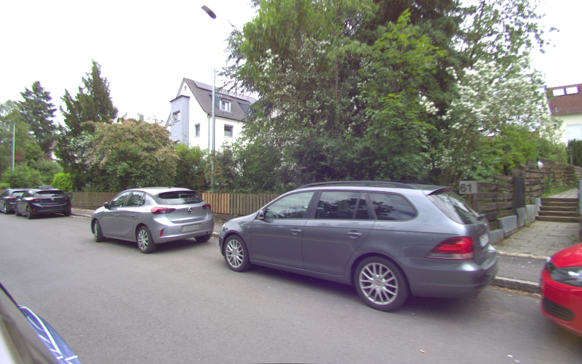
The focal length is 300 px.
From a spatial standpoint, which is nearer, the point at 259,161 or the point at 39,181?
the point at 259,161

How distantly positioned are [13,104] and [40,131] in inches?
339

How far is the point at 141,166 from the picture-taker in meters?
15.7

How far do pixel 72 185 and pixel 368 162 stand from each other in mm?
20838

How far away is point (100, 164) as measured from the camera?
52.1ft

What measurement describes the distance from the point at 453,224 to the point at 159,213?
559 cm

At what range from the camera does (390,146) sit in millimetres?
7974

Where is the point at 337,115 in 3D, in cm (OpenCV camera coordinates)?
(148, -186, 881)

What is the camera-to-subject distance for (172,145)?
1688 cm

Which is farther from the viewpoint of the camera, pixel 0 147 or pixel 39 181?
pixel 0 147

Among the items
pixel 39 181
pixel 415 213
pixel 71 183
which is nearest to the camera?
pixel 415 213

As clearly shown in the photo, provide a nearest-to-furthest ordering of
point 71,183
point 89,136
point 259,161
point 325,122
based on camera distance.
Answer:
point 325,122 < point 259,161 < point 89,136 < point 71,183

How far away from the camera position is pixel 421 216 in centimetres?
331

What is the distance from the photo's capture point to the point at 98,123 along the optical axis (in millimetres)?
16500

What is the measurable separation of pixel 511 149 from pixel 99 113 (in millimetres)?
22787

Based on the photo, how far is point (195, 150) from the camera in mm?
24079

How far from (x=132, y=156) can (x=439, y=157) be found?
13.9 metres

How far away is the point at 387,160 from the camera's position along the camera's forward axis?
23.2 feet

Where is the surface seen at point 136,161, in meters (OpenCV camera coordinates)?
(-7.75, -0.96, 15.64)

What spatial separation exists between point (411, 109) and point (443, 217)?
4.37m

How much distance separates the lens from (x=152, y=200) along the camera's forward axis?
670 cm

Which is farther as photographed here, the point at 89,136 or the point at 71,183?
the point at 71,183

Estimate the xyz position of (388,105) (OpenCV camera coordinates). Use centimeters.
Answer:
(222, -160, 662)
